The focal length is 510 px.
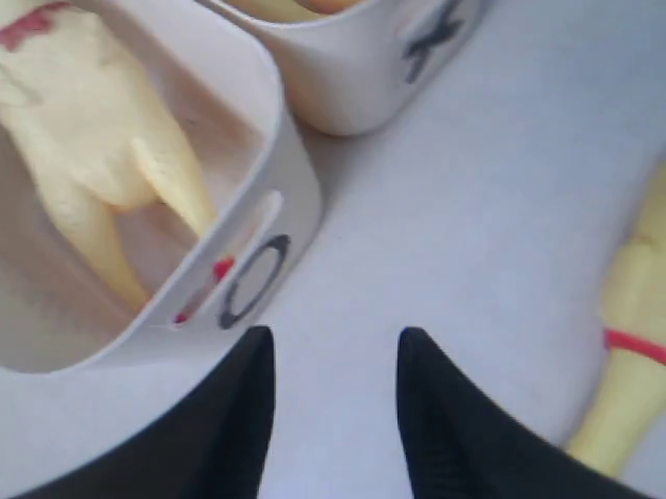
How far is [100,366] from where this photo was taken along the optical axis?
214 mm

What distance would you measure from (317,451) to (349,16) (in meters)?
0.247

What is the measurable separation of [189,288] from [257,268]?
0.069 meters

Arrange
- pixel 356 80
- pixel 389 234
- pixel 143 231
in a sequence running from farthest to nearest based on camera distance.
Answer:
pixel 143 231 > pixel 389 234 > pixel 356 80

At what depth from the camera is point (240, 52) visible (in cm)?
25.6

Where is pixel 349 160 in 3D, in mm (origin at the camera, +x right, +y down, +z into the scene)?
(12, -46, 362)

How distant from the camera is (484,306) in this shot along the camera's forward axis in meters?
0.315

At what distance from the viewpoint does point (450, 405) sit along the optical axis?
83mm

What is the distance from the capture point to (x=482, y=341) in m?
0.310

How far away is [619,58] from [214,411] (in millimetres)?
360

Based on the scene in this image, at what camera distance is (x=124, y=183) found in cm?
29.6

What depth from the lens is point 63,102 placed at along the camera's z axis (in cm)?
29.3

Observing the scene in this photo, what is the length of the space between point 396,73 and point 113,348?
0.213 metres

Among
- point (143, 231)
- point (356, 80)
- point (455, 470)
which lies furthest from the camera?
point (143, 231)

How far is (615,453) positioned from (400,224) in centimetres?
17.0

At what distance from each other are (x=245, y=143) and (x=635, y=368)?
0.902 ft

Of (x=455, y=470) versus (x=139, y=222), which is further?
(x=139, y=222)

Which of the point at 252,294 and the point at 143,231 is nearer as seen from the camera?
the point at 252,294

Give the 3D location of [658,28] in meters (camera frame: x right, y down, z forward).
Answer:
(0.216, -0.131, 0.343)

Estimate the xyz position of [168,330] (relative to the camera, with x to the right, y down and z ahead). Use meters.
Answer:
(-0.073, 0.046, 0.229)

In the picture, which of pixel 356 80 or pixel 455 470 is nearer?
pixel 455 470

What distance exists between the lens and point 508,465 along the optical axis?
6.6cm

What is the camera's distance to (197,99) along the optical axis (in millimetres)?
373
